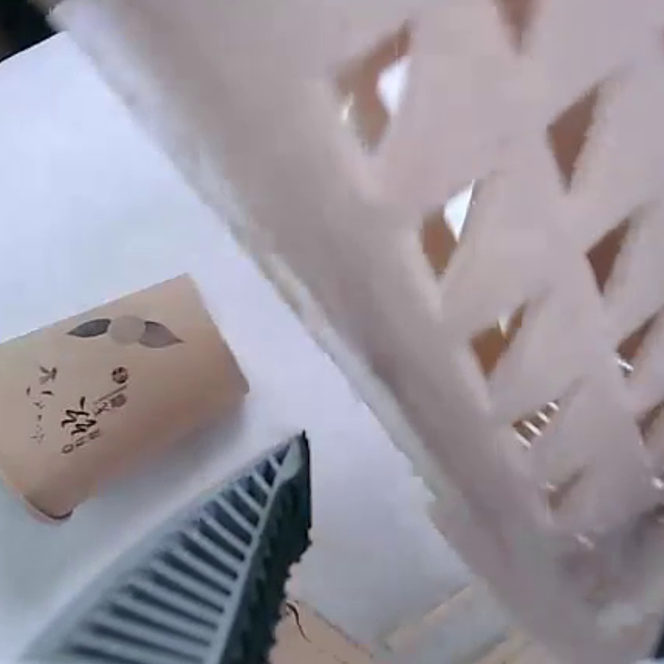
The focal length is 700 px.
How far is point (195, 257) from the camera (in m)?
0.323
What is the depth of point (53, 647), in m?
0.080
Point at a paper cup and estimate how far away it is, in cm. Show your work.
Pixel: (71, 401)
Edges: (62, 321), (138, 460)
Size in pixels = √((138 − 62)² + (460 − 321)²) = 158 px
Actual size ≈ 5.8 cm
Depth = focal length × actual size ÷ size in pixels = 700 × 5.8 ÷ 158 = 25.7 cm
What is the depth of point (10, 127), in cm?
36.0
